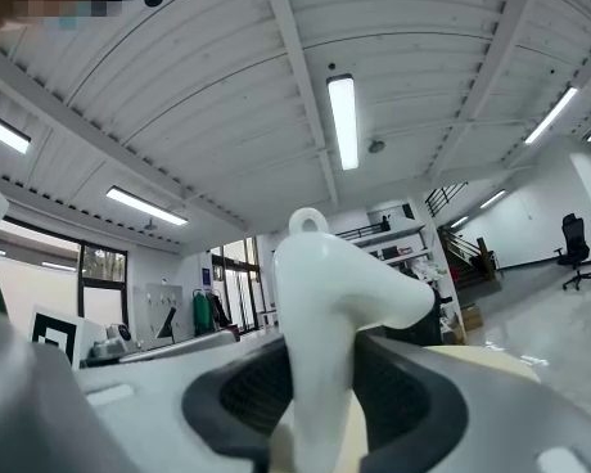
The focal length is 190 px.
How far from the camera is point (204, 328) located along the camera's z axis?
403.5 cm

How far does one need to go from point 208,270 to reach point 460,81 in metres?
6.33

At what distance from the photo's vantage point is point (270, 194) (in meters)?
3.17

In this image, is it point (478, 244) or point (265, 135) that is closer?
point (265, 135)

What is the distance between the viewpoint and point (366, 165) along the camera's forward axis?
8.898 feet

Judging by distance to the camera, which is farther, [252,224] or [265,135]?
[252,224]

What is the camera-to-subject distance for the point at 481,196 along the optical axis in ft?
11.63

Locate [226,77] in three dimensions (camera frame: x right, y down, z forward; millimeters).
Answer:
(-600, -1268, 1313)

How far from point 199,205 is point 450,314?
13.079 ft

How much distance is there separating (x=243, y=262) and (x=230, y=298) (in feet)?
4.03

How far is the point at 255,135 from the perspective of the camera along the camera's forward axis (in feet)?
6.48

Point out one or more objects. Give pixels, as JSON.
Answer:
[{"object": "soap dish", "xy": [317, 324]}]

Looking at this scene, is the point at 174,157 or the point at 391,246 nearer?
the point at 174,157

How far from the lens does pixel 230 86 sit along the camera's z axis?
1.40m

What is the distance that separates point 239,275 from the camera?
633.3cm

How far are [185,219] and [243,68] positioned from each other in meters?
2.12

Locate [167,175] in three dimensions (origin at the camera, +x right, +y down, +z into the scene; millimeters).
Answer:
(-1630, -760, 2249)

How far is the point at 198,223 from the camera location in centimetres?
364.6
